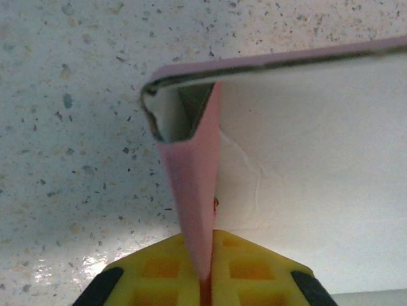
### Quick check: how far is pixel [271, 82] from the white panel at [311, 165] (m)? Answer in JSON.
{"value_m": 0.049}

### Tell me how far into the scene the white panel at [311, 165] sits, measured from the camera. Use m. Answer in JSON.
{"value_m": 0.127}

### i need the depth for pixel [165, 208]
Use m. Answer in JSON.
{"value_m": 0.115}

